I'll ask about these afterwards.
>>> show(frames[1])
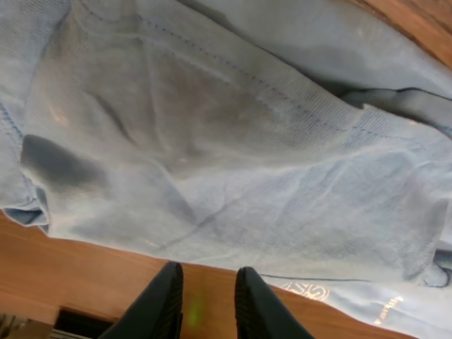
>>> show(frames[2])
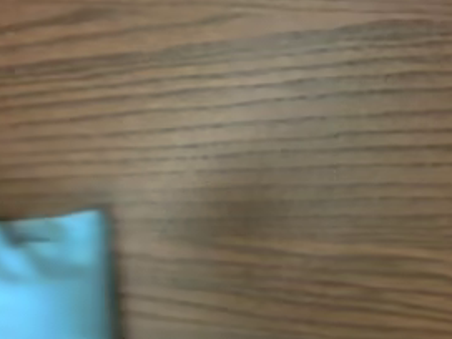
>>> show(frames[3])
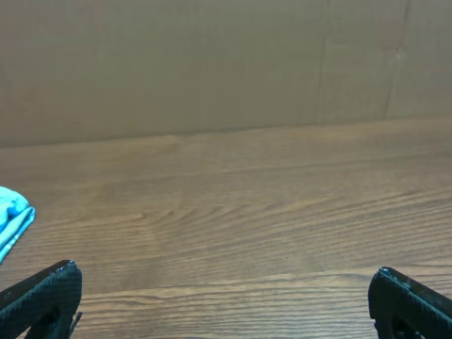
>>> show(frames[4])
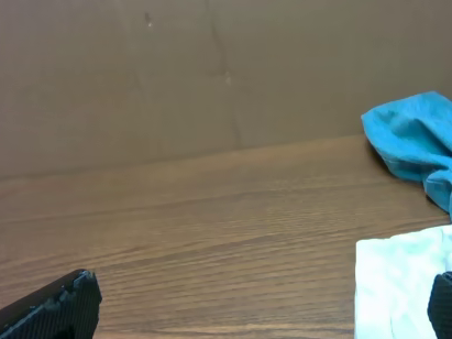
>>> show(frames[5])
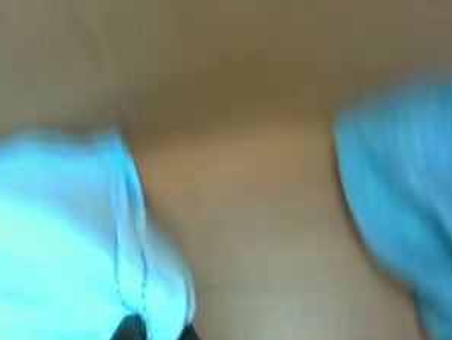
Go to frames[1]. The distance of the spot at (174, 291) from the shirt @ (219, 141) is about 61 mm.
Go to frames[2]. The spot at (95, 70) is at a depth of 292 mm.
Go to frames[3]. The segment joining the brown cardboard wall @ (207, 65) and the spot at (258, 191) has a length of 268 mm.
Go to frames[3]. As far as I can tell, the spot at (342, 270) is 300 mm from the camera.
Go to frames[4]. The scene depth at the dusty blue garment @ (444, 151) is 404 mm.
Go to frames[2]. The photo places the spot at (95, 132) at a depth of 292 mm.
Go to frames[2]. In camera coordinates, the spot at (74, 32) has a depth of 293 mm.
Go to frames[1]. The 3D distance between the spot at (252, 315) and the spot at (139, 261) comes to 180 mm.
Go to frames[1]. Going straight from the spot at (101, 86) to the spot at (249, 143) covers 60 mm.
